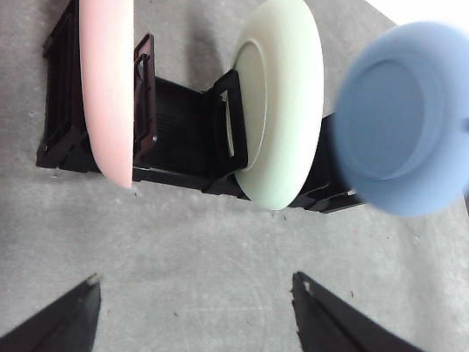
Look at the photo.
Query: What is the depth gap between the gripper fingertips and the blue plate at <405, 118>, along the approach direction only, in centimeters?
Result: 24.1cm
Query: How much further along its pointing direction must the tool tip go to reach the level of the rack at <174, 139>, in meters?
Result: 0.310m
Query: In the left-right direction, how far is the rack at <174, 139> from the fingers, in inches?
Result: 1.0in to the left
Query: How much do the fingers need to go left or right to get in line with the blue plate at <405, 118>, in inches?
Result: 7.1in to the right
